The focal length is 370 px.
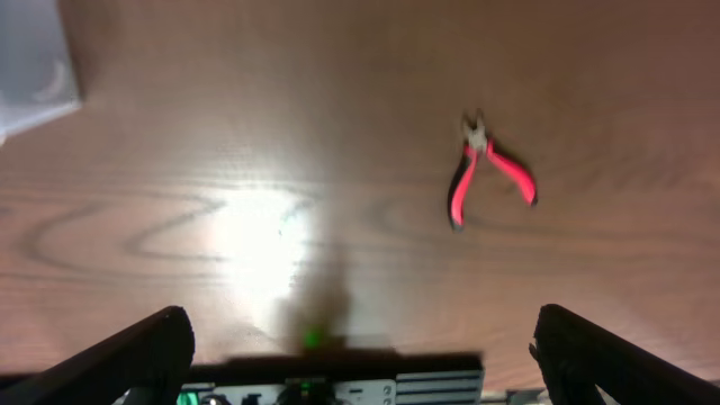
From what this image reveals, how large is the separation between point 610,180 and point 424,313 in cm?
22.6

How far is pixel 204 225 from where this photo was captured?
0.342 metres

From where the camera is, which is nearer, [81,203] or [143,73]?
[143,73]

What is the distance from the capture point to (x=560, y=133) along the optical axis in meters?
0.325

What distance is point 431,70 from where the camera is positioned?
29.9 centimetres

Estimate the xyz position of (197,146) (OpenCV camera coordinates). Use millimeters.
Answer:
(-137, -47, 314)

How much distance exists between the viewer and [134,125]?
304 millimetres

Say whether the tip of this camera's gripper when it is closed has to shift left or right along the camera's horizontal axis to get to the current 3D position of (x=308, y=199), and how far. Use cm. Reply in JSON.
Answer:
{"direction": "left", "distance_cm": 4.4}

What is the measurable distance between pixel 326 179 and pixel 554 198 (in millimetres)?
219

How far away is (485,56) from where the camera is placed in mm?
297

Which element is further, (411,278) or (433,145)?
(411,278)

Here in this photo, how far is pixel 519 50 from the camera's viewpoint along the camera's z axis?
11.64 inches

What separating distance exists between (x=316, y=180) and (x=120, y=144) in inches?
6.67

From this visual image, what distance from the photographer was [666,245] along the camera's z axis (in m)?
0.378

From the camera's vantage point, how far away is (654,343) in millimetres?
432

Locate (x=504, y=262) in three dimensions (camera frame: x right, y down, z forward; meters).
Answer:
(0.153, 0.064, 0.376)

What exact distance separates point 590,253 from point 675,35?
0.208 meters

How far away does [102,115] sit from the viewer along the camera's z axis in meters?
0.300

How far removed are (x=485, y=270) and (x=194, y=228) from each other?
0.961 ft

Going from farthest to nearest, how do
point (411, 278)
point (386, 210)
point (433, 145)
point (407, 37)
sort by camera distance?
1. point (411, 278)
2. point (386, 210)
3. point (433, 145)
4. point (407, 37)

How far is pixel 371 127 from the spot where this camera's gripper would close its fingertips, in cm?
24.1

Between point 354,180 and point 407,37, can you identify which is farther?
point 354,180

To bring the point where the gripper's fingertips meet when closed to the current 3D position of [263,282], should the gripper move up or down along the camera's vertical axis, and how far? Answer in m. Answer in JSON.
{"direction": "down", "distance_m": 0.048}

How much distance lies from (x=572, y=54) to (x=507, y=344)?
1.023 ft

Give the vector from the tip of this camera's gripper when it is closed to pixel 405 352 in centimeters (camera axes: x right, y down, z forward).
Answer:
(5.6, 13.9, 32.2)

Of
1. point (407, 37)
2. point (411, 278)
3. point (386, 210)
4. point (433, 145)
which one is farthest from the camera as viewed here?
point (411, 278)

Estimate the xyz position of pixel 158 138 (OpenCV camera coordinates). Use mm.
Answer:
(-169, -53, 310)
